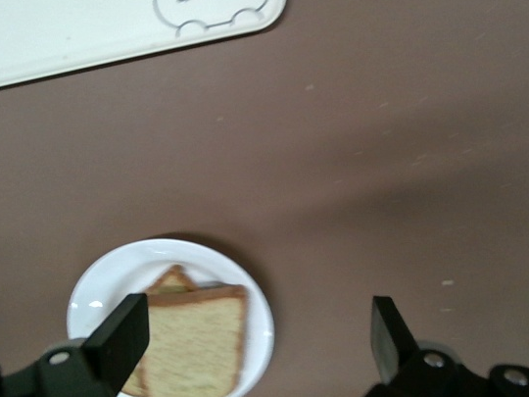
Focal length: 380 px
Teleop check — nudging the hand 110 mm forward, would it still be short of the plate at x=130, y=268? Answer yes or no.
yes
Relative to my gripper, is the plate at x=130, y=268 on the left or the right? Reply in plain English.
The plate at x=130, y=268? left.
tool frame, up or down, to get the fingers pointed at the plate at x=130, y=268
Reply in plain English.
You'd move down.
